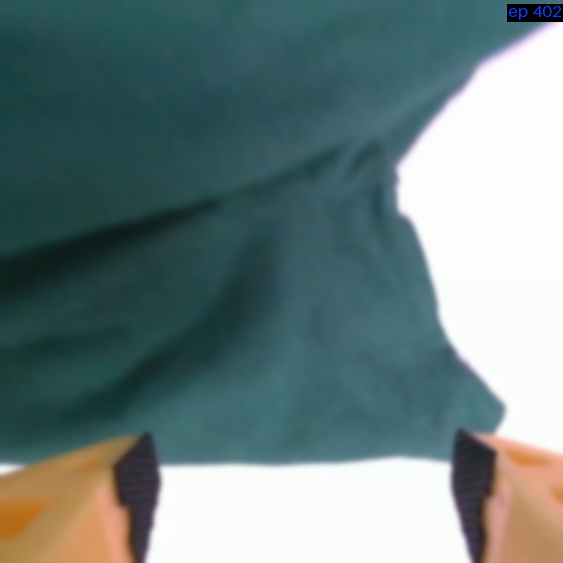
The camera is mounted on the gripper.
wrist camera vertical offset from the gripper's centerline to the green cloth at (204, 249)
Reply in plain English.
1.8 cm up relative to the gripper axis.
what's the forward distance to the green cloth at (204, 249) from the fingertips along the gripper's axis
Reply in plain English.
The green cloth at (204, 249) is 5.8 cm ahead.
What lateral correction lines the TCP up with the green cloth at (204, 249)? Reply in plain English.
My estimate is 2.7 cm to the left.
